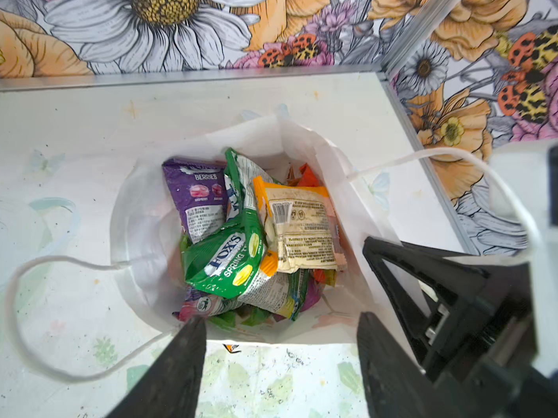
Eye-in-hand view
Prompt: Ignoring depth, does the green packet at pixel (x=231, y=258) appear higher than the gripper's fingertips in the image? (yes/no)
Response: Yes.

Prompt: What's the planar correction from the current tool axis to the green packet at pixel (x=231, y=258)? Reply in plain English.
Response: In the tool frame, pointing the fingers straight at the green packet at pixel (x=231, y=258) calls for a shift of 1.5 in left and 2.1 in down.

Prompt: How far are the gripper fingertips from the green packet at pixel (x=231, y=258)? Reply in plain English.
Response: The distance separating the green packet at pixel (x=231, y=258) from the fingertips is 4.5 in.

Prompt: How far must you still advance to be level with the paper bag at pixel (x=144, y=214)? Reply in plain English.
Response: For the fingertips to be even with the paper bag at pixel (x=144, y=214), the arm must advance 5.1 in.

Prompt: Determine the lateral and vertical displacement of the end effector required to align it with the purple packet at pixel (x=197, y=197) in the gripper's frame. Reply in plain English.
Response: The alignment correction needed for the purple packet at pixel (x=197, y=197) in the gripper's own frame is 2.9 in left and 1.2 in down.

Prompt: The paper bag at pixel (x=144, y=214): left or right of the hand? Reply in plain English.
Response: To grasp the paper bag at pixel (x=144, y=214), the jaws have to slide left.

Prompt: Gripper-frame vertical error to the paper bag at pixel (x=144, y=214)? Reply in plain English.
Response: The up/down offset of the paper bag at pixel (x=144, y=214) from the tool axis, in the tool frame, is 1.5 in down.

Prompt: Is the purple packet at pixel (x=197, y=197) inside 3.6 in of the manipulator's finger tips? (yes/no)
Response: No

